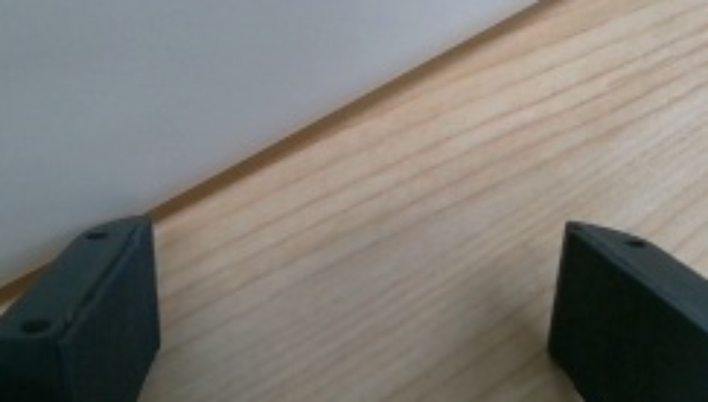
So how far away from us is the point at (560,193) in this picture? Roughly is fine.
5 inches
Could you estimate how far the point at (642,16) is from the camera? Roughly is fine.
6 inches
Which would the camera see as farther away: the point at (68,345) or the point at (249,374)?
The point at (249,374)
In terms of distance to the camera, which is greater: the point at (42,362) or the point at (257,123)?
The point at (257,123)
how far away is the point at (228,307) from the camera in this shot
Roughly is fine.
4 inches
What is the true 3D distance from the point at (257,123) to the point at (560,193)? Roughly is fine.
2 inches
What distance separates the point at (642,16) from the point at (228,307)? Roughly is fine.
5 inches
